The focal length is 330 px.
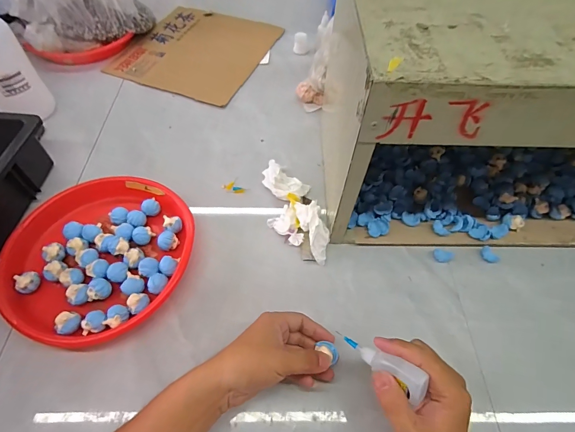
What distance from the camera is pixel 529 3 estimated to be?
1.196ft

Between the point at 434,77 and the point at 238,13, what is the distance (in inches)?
32.73

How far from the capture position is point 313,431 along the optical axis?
0.38 meters

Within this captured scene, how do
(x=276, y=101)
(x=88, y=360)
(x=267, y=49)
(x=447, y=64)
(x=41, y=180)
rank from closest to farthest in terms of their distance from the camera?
(x=447, y=64) → (x=88, y=360) → (x=41, y=180) → (x=276, y=101) → (x=267, y=49)

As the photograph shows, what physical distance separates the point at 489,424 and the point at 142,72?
0.86 metres

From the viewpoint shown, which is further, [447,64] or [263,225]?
[263,225]

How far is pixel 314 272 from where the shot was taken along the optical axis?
1.589 feet

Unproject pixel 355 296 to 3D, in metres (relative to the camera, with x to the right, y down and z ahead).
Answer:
(0.095, 0.112, 0.463)

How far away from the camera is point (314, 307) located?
45.4 cm

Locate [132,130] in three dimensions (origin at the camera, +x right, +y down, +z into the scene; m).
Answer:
(-0.300, -0.165, 0.645)

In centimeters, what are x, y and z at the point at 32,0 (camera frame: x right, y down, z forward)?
(-52.7, -44.6, 68.8)

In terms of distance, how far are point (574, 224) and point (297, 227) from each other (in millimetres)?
437

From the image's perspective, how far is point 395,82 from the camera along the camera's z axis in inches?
11.25

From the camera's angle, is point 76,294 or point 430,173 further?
point 430,173

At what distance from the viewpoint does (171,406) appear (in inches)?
12.64

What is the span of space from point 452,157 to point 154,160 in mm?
526

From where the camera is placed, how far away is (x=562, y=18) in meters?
0.35

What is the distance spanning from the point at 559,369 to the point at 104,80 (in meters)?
0.92

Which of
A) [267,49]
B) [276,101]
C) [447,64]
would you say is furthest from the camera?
[267,49]

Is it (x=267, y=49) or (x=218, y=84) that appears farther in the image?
(x=267, y=49)

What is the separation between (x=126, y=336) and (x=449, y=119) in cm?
45.1

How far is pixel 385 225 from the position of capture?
500 mm

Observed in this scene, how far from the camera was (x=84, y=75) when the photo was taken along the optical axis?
2.363ft
